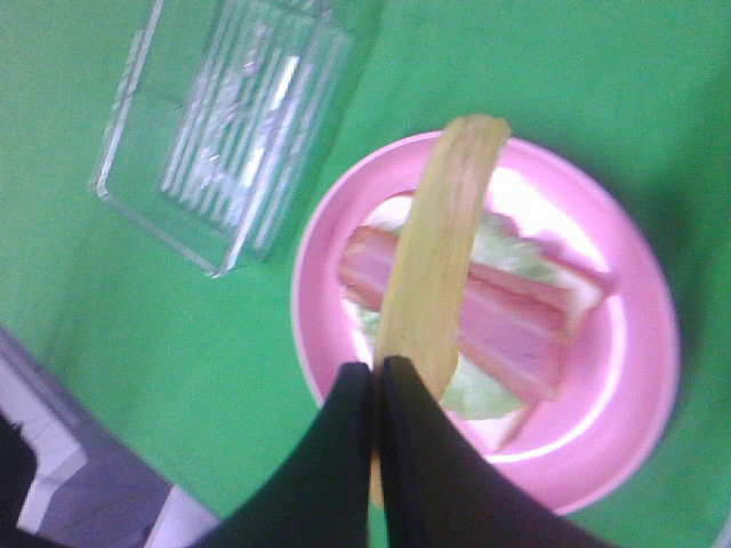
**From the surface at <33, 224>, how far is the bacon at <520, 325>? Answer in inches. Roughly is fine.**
~18in.

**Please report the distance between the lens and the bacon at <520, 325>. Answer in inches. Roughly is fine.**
~11in.

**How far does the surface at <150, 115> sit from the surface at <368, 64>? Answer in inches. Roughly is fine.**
~8in.

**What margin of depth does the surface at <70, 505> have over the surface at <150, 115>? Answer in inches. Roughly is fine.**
~21in.

